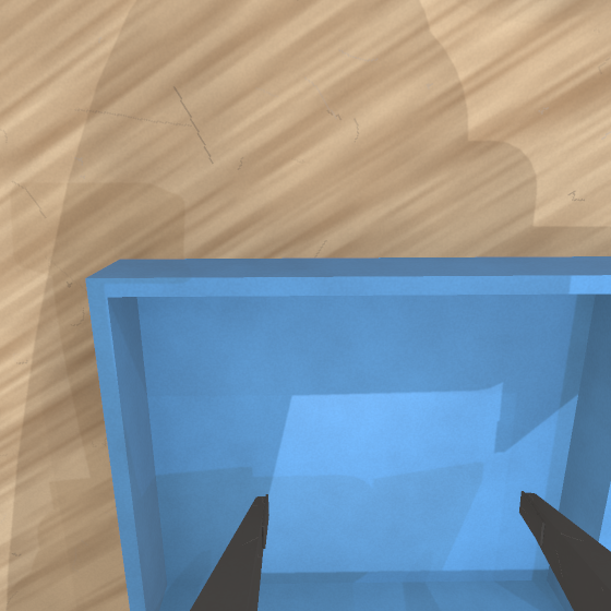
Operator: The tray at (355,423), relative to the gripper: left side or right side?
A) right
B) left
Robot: B
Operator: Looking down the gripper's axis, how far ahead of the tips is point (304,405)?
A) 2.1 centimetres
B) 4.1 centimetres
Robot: A
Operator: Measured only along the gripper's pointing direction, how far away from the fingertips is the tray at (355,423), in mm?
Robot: 21 millimetres
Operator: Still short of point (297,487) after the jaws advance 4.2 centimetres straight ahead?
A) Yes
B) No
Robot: B
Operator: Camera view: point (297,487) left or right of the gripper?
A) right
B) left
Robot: B
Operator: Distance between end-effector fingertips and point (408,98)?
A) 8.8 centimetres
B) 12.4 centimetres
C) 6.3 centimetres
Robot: B
